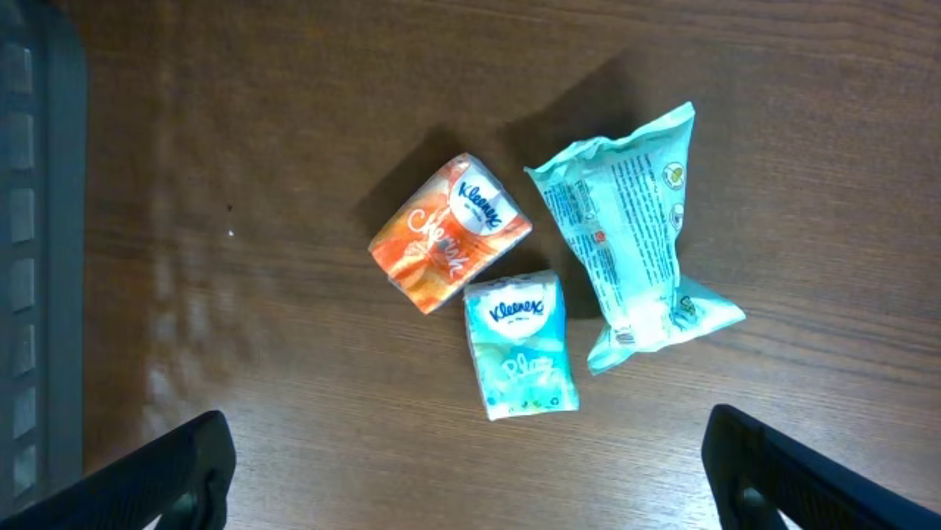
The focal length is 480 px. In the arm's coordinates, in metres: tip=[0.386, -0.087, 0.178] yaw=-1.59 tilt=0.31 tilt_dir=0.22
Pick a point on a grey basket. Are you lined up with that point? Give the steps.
Grey basket: at (44, 75)
Spot straight below the gripper: (493, 282)
Error right in the picture ≈ -0.243 m
Error up in the picture ≈ 0.106 m
Picture right, in the arm's axes = (cos(yaw), sin(yaw)) = (cos(-1.59), sin(-1.59)) = (-0.019, -1.000)
Picture up, in the arm's axes = (-sin(yaw), cos(yaw)) = (1.000, -0.019)
Move = error right × picture right + error up × picture up = -0.243 × (-0.019, -1.000) + 0.106 × (1.000, -0.019) = (0.111, 0.241) m
Goal = tip + move = (0.386, -0.087) + (0.111, 0.241) = (0.497, 0.154) m
Length of the move = √(0.111² + 0.241²) = 0.265 m
Lined up (within 0.02 m)? 0.265 ≥ 0.02, so no
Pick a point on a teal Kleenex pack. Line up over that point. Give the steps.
Teal Kleenex pack: at (515, 306)
Spot straight below the gripper: (493, 282)
Error right in the picture ≈ 0.012 m
Error up in the picture ≈ -0.012 m
Picture right, in the arm's axes = (cos(yaw), sin(yaw)) = (cos(-1.59), sin(-1.59)) = (-0.019, -1.000)
Picture up, in the arm's axes = (-sin(yaw), cos(yaw)) = (1.000, -0.019)
Move = error right × picture right + error up × picture up = 0.012 × (-0.019, -1.000) + (-0.012) × (1.000, -0.019) = (-0.012, -0.012) m
Goal = tip + move = (0.386, -0.087) + (-0.012, -0.012) = (0.374, -0.099) m
Length of the move = √((-0.012)² + (-0.012)²) = 0.017 m
Lined up already (within 0.02 m)? 0.017 < 0.02, so yes
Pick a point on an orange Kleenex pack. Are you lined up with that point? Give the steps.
Orange Kleenex pack: at (459, 223)
Spot straight below the gripper: (493, 282)
Error right in the picture ≈ -0.019 m
Error up in the picture ≈ 0.031 m
Picture right, in the arm's axes = (cos(yaw), sin(yaw)) = (cos(-1.59), sin(-1.59)) = (-0.019, -1.000)
Picture up, in the arm's axes = (-sin(yaw), cos(yaw)) = (1.000, -0.019)
Move = error right × picture right + error up × picture up = -0.019 × (-0.019, -1.000) + 0.031 × (1.000, -0.019) = (0.031, 0.018) m
Goal = tip + move = (0.386, -0.087) + (0.031, 0.018) = (0.417, -0.069) m
Length of the move = √(0.031² + 0.018²) = 0.036 m
Lined up (within 0.02 m)? 0.036 ≥ 0.02, so no
